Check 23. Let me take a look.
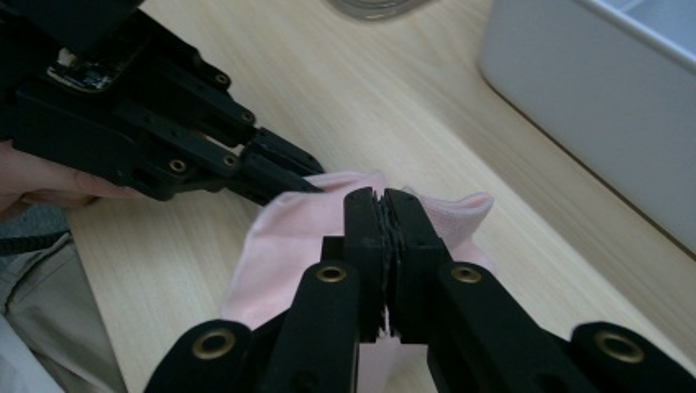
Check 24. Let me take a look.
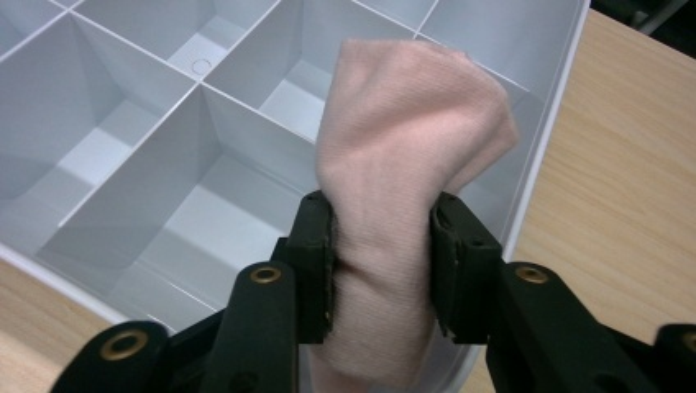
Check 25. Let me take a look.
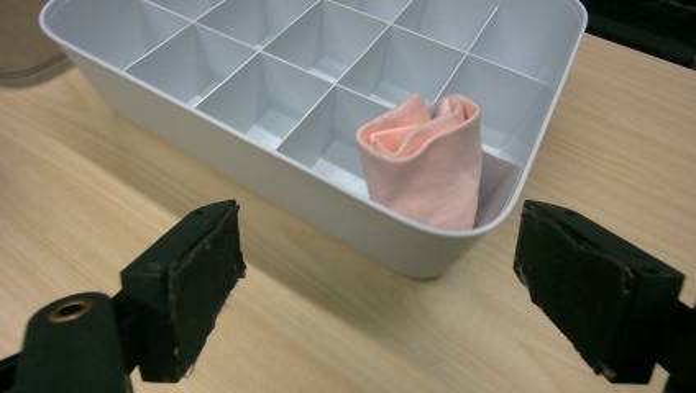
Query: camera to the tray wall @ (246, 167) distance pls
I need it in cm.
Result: ~21.3 cm.
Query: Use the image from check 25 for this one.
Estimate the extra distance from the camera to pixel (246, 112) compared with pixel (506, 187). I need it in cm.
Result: ~7.6 cm.
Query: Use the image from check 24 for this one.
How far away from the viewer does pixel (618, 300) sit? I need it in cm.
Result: ~19.4 cm.
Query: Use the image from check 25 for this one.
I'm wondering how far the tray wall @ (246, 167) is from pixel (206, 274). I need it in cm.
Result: ~14.5 cm.
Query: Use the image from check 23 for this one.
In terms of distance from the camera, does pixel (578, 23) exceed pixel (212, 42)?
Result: No.
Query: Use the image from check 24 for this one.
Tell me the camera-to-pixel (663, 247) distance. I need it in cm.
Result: ~21.3 cm.
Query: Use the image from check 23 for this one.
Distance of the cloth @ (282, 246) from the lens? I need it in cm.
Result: ~16.3 cm.
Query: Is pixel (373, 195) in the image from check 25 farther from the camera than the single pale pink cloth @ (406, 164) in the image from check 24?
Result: Yes.
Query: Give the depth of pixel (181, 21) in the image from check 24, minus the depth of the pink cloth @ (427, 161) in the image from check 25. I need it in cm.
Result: 3.1 cm.
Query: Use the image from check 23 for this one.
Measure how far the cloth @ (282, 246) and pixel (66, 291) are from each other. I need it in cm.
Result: ~20.0 cm.
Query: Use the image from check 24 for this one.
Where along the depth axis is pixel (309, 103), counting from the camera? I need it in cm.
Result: ~21.0 cm.
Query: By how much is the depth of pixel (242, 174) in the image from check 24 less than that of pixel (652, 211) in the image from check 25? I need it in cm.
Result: 7.6 cm.
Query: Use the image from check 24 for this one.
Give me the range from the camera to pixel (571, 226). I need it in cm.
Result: ~20.9 cm.
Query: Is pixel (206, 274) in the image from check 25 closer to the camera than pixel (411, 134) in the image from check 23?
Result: Yes.
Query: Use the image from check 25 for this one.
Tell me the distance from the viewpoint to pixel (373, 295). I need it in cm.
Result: ~21.8 cm.
